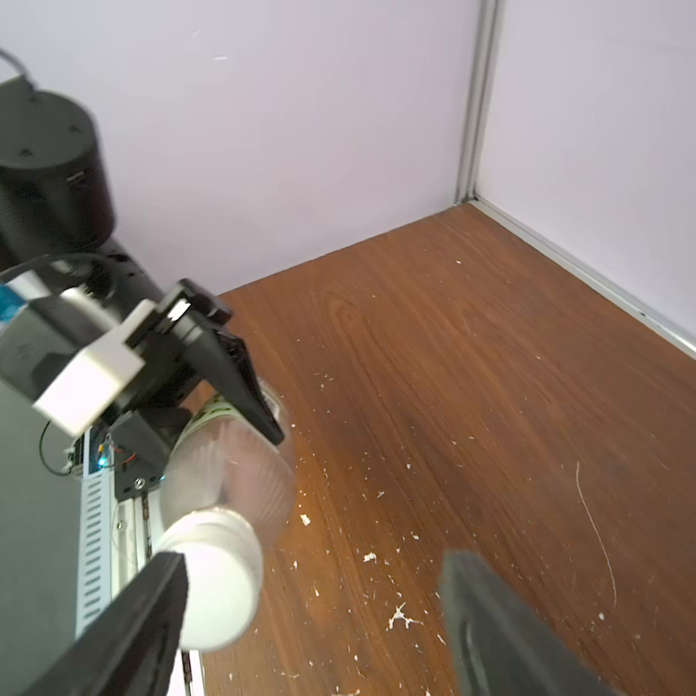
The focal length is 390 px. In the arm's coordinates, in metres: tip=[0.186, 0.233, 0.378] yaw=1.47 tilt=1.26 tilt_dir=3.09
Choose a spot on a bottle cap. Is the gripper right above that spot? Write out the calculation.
Bottle cap: at (221, 597)
Spot straight below the gripper: below the image
Offset right in the image ≈ -0.031 m
Offset up in the image ≈ 0.006 m
Image right, in the arm's axes = (cos(yaw), sin(yaw)) = (cos(1.47), sin(1.47)) = (0.101, 0.995)
Image up, in the arm's axes = (-sin(yaw), cos(yaw)) = (-0.995, 0.101)
Move = offset right × image right + offset up × image up = -0.031 × (0.101, 0.995) + 0.006 × (-0.995, 0.101) = (-0.009, -0.030) m
Goal = tip + move = (0.186, 0.233) + (-0.009, -0.030) = (0.177, 0.203) m
Length of the move = √((-0.009)² + (-0.030)²) = 0.031 m
Lined up (within 0.02 m)? 0.031 ≥ 0.02, so no
